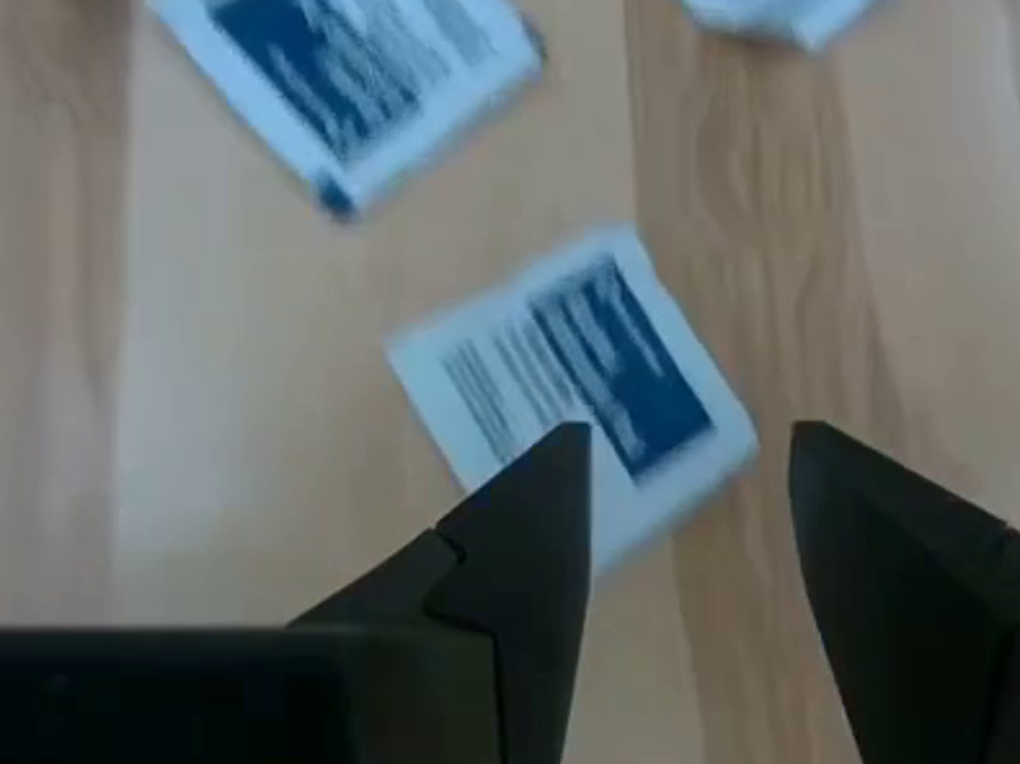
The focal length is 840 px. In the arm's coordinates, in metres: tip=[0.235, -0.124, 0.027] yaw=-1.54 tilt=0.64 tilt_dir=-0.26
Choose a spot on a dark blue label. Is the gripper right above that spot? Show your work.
Dark blue label: pixel (610, 354)
Going straight down, the gripper lands at: (632, 486)
Error right in the image ≈ -0.004 m
Error up in the image ≈ 0.022 m
Image right, in the arm's axes = (cos(yaw), sin(yaw)) = (cos(-1.54), sin(-1.54)) = (0.031, -1.000)
Image up, in the arm's axes = (-sin(yaw), cos(yaw)) = (1.000, 0.031)
Move = error right × image right + error up × image up = -0.004 × (0.031, -1.000) + 0.022 × (1.000, 0.031) = (0.022, 0.005) m
Goal = tip + move = (0.235, -0.124) + (0.022, 0.005) = (0.257, -0.119) m
Distance to move = √(0.022² + 0.005²) = 0.023 m
Lined up (within 0.02 m)? 0.023 ≥ 0.02, so no
